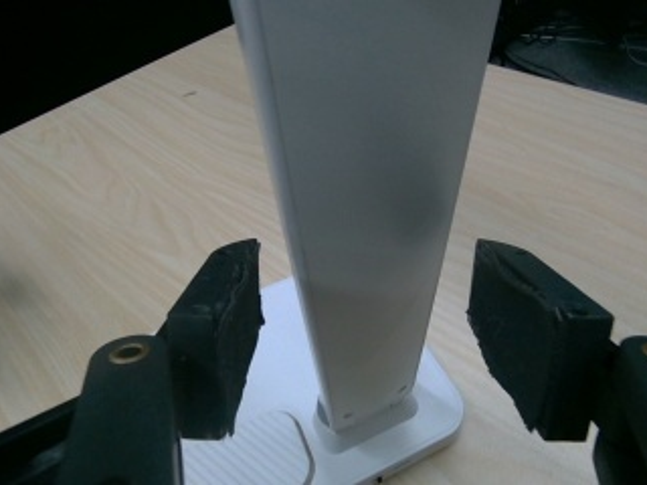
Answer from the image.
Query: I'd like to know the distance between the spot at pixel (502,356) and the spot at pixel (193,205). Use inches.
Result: 11.6in
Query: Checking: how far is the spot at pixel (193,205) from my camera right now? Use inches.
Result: 13.5in
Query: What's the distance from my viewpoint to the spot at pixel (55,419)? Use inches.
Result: 2.5in
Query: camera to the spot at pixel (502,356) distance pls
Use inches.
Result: 3.4in
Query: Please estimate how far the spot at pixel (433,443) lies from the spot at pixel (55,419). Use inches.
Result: 6.6in
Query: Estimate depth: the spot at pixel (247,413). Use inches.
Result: 8.3in
